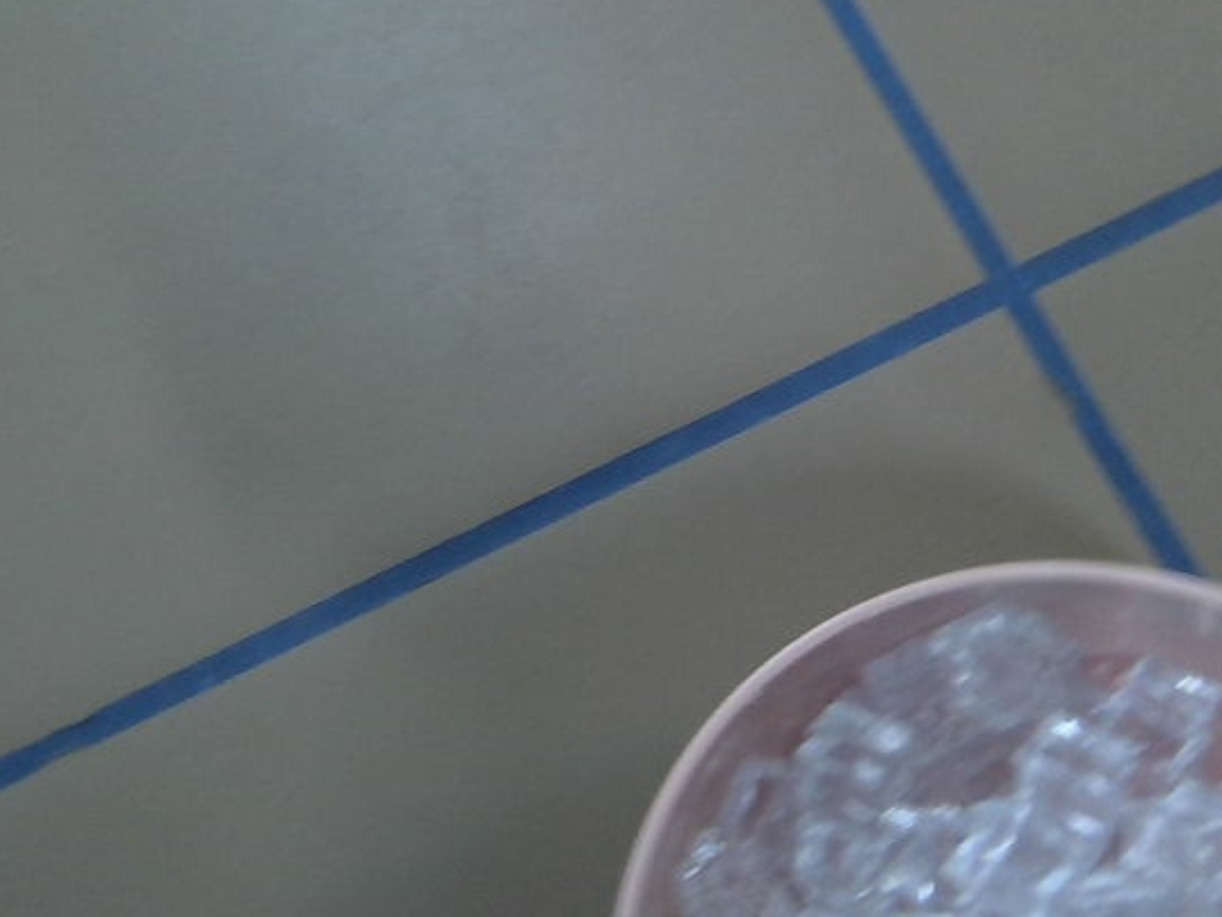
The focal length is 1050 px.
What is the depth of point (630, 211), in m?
0.36
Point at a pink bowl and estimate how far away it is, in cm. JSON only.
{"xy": [1122, 612], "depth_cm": 24.7}
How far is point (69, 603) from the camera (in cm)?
35.3
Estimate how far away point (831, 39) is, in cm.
35.8
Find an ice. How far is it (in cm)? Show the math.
Location: (1163, 705)
Opposite edges: (1133, 778), (1175, 667)
Size in pixels = √((1175 − 1133)² + (778 − 667)²) = 119 px
Actual size ≈ 3.0 cm
Distance from the camera = focal length × actual size ÷ size in pixels = 1050 × 3.0 ÷ 119 = 26.5 cm
